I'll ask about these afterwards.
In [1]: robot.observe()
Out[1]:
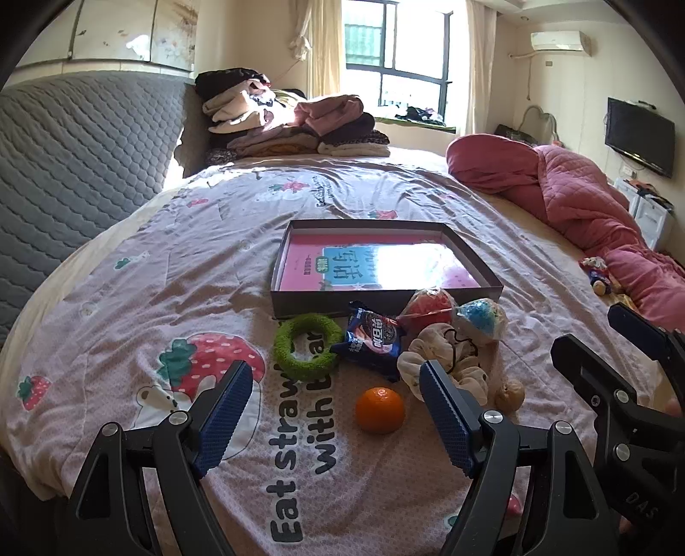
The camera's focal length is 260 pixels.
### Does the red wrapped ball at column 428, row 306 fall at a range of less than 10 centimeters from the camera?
no

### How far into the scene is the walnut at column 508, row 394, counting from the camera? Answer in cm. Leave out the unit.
19.7

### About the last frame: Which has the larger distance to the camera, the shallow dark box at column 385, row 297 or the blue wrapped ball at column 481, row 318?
shallow dark box

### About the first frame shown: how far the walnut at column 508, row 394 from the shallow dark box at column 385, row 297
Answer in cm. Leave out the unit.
17.3

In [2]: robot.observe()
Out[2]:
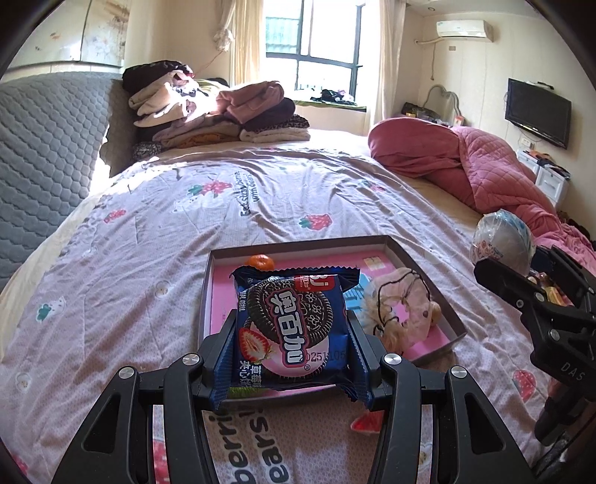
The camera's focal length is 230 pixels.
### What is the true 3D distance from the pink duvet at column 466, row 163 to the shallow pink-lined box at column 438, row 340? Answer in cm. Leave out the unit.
74.3

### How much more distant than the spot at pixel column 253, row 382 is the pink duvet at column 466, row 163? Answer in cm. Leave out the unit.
53.7

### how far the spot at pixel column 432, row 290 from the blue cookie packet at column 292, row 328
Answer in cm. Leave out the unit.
27.1

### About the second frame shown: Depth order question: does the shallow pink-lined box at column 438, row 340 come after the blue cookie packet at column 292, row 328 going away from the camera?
yes

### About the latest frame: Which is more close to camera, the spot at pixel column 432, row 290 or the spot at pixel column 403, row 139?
spot at pixel column 432, row 290

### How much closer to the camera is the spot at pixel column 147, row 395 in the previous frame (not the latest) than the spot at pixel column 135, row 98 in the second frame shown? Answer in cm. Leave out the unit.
62.1

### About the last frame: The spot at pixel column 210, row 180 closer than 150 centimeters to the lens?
yes

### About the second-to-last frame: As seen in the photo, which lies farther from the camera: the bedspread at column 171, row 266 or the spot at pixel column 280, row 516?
bedspread at column 171, row 266

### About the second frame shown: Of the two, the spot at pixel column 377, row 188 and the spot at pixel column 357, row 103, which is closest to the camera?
spot at pixel column 377, row 188

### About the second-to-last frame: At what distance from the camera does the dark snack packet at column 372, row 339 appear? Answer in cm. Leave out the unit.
23.8

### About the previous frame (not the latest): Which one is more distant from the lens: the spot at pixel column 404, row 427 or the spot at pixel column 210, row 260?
spot at pixel column 210, row 260

